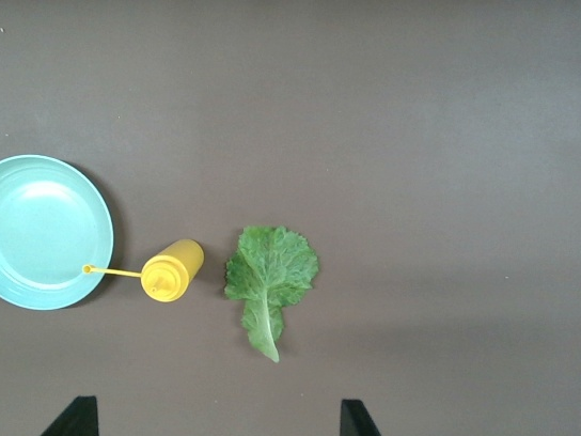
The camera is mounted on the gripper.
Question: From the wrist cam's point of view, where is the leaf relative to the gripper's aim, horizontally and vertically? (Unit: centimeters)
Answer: Right 4.3 centimetres and up 0.5 centimetres

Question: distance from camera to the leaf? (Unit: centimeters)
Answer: 52.9 centimetres

